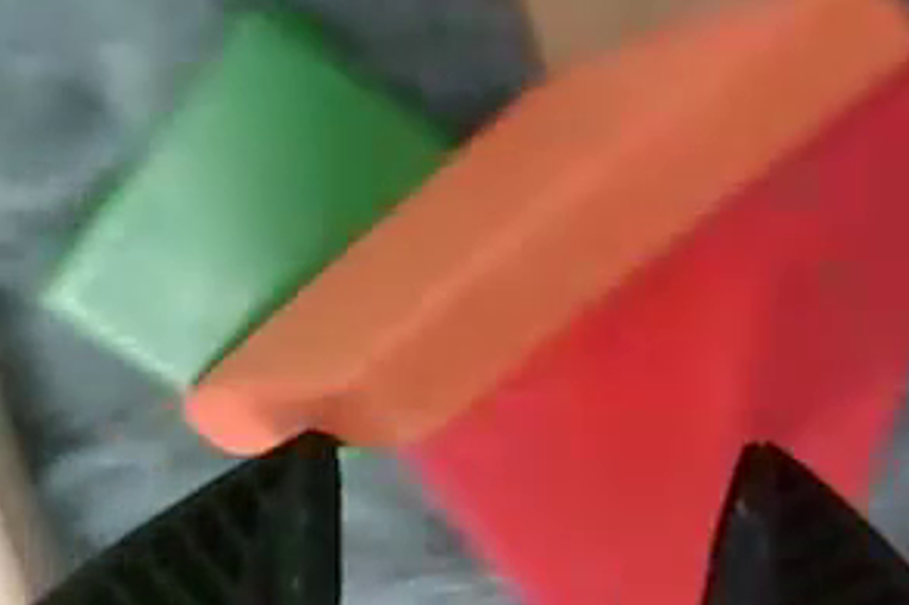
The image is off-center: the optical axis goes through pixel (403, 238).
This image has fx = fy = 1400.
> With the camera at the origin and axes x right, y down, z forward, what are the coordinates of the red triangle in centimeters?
(3.1, 1.1, 13.3)
